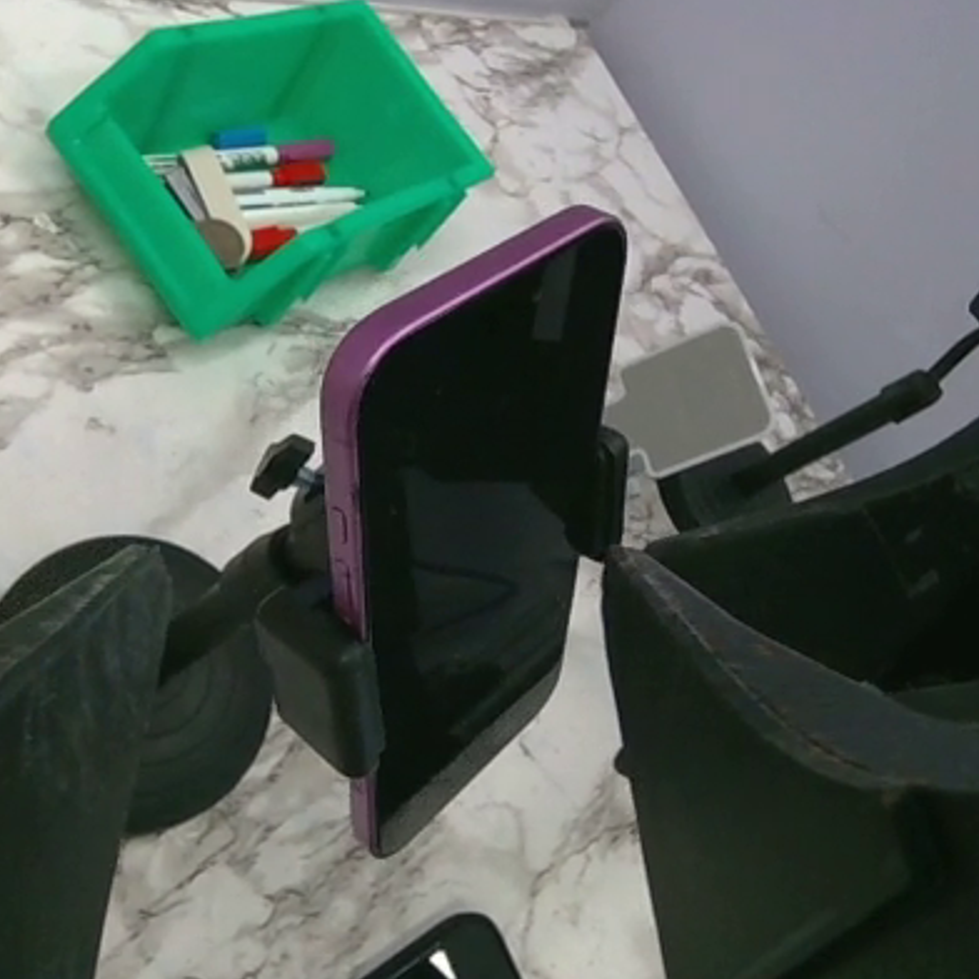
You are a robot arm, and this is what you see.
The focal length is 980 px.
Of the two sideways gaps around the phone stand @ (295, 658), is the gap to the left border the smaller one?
yes
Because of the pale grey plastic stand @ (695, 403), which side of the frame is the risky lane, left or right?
right
